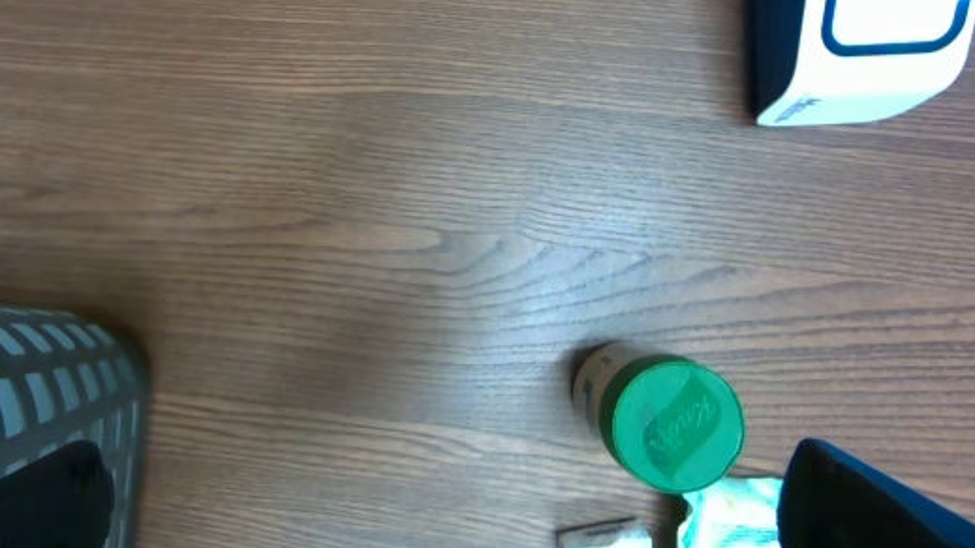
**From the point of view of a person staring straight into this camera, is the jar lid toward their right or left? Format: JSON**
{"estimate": "left"}

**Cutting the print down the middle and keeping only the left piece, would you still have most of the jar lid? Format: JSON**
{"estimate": "no"}

